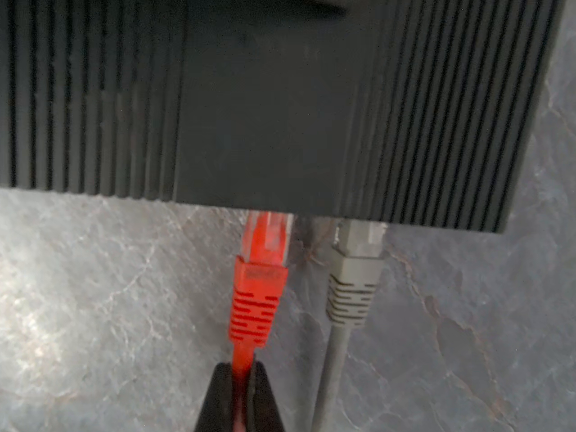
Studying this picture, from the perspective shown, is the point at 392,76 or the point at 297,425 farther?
the point at 297,425

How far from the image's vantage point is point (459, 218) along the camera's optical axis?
0.09 m

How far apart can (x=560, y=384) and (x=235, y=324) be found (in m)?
0.17

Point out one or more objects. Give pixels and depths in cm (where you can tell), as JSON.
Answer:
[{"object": "small ribbed switch", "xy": [219, 87]}, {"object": "grey plug", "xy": [355, 283], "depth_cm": 9.1}]

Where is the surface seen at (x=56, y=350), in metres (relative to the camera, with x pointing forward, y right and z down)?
(0.086, -0.073, 0.040)

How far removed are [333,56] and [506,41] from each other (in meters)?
0.04

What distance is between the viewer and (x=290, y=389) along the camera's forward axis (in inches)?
4.65

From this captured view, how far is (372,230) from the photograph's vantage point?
87mm

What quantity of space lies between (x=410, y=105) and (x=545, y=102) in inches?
3.32

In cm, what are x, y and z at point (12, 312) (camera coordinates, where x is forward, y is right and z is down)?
(7.9, -8.3, 2.7)

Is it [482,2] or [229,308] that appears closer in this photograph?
[482,2]

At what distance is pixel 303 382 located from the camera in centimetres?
11.9

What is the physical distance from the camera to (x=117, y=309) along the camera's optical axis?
0.294 feet

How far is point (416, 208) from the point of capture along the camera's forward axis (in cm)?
8.2

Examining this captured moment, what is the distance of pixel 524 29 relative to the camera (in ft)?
0.26

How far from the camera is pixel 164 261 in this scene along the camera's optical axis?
0.09 m

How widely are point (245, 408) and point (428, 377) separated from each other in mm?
90

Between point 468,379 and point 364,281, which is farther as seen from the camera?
point 468,379
